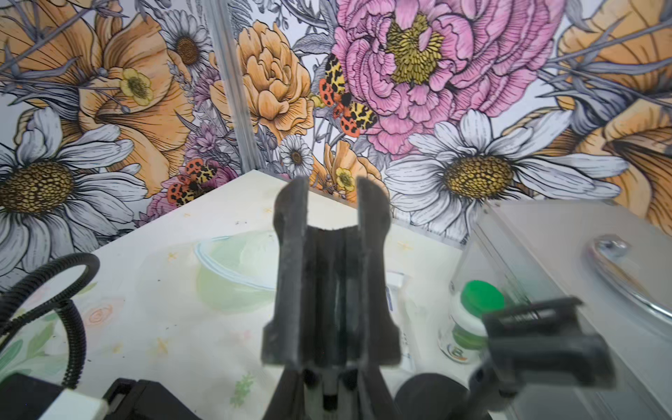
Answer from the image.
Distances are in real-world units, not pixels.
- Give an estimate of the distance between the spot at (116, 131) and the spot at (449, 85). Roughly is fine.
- 65 cm
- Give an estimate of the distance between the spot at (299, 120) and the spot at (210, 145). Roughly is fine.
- 27 cm
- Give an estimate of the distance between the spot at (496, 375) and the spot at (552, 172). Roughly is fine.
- 35 cm
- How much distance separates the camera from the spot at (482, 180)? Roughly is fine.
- 42 cm
